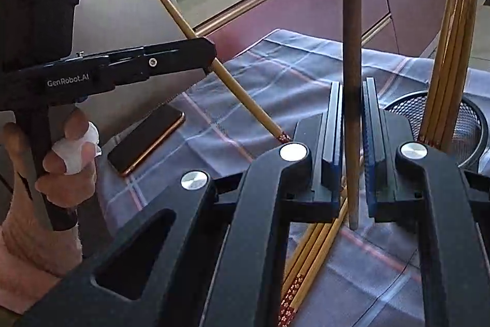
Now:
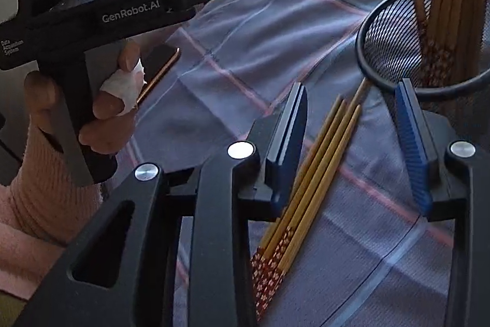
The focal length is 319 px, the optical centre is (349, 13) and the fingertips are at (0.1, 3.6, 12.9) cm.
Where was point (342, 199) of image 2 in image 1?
[343, 254]
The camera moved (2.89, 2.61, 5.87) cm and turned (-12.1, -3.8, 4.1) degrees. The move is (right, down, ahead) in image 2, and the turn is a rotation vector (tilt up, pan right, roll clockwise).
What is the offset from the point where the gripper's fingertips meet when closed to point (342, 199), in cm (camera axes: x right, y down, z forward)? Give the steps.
In image 1: (343, 254)
Lens distortion: too large to triangulate
Estimated depth ≈ 19.8 cm
Right of the camera ≈ -0.5 cm
Down from the camera ≈ 13.2 cm
From the fingertips = (right, down, depth) - fingertips = (-0.5, 13.2, 19.8) - (0.1, 3.6, 12.9) = (-0.6, 9.6, 6.9) cm
Would the fingertips close on that exact spot? no
